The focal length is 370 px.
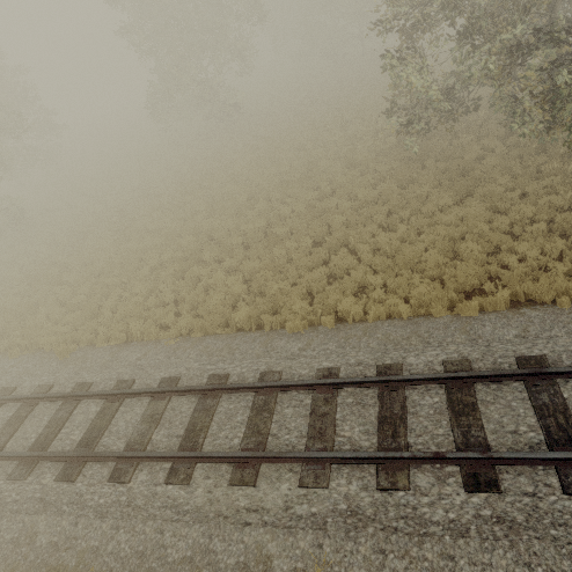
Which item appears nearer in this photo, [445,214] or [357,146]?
[445,214]

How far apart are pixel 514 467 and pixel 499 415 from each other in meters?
0.89

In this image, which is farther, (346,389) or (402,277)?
(402,277)

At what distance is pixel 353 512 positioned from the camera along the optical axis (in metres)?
6.35

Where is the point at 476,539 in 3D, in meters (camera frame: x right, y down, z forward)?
(2.84, 3.72, 5.58)

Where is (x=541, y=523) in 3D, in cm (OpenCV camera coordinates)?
(371, 343, 536)

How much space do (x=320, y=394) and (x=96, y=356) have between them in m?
7.62

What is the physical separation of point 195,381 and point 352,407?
4126 mm

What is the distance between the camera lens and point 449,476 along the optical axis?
20.2ft

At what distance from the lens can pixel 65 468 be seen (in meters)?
8.95

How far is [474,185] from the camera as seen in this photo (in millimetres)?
13019

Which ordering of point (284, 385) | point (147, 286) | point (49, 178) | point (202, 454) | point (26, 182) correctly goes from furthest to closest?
1. point (26, 182)
2. point (49, 178)
3. point (147, 286)
4. point (284, 385)
5. point (202, 454)

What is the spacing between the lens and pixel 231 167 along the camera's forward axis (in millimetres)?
23304

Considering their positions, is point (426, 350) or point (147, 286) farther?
point (147, 286)

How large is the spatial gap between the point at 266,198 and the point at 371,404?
1286cm

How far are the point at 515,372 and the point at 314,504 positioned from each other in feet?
14.3

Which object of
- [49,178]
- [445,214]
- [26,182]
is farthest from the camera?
[26,182]

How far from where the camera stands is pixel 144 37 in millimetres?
24575

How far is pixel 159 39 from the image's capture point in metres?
25.4

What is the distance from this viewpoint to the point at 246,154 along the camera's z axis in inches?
961

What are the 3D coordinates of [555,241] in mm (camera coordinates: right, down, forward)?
(7616, -1263, 9755)

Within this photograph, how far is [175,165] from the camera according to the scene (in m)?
26.8

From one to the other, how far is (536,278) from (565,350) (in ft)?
9.75
